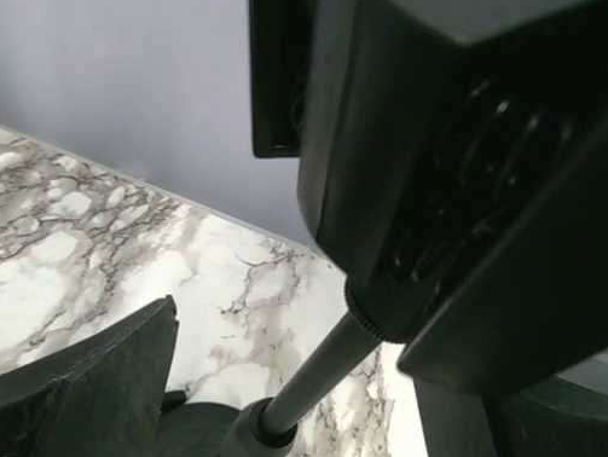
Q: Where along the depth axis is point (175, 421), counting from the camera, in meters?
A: Around 0.286 meters.
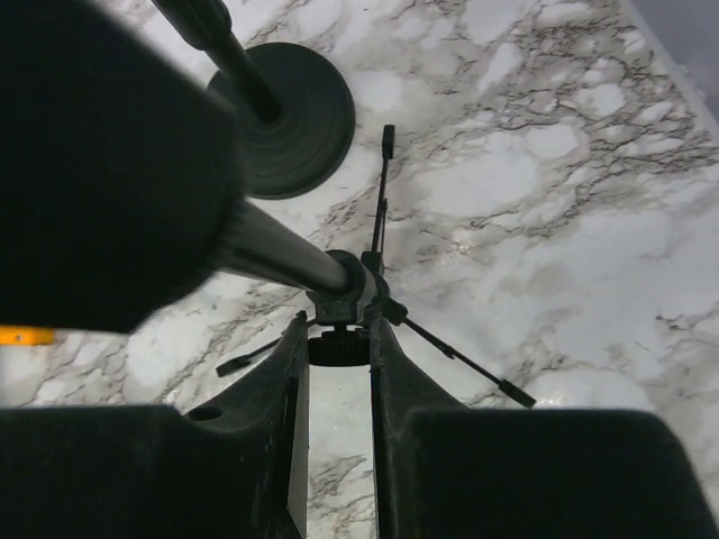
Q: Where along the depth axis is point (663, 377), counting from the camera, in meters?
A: Around 0.268 meters.
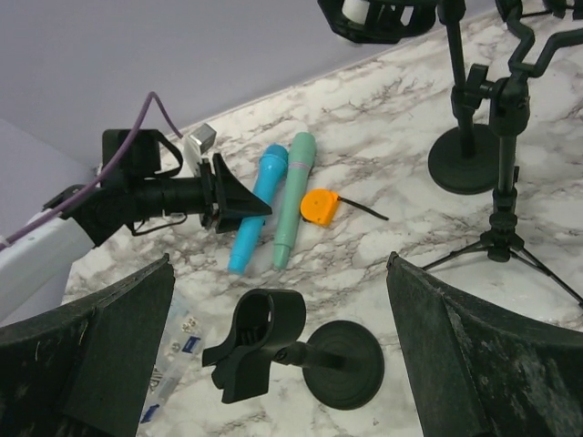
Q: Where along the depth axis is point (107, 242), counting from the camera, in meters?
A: Around 0.804 meters.
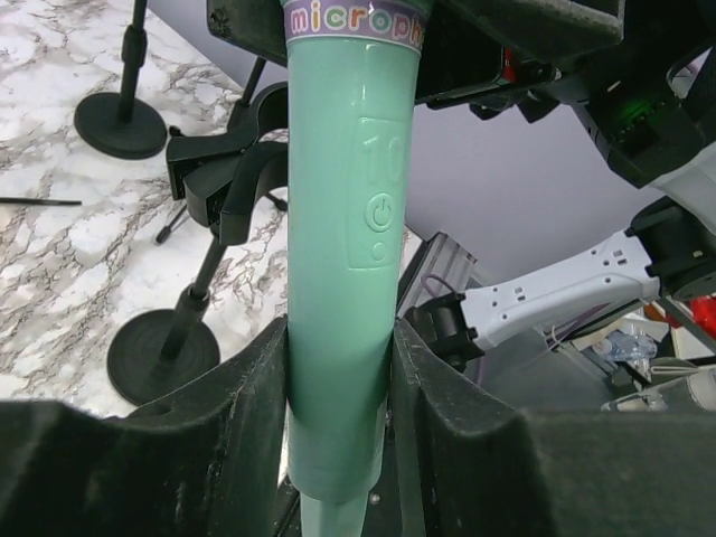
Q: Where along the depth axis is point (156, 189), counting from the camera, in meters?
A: Around 0.564 meters.
